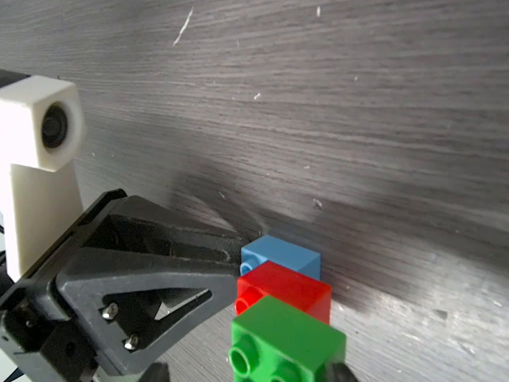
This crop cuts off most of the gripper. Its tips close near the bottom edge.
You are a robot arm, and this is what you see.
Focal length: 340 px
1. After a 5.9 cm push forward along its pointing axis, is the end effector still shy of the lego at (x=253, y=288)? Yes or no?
No.
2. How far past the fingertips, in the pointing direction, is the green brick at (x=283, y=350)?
Still 6 mm.
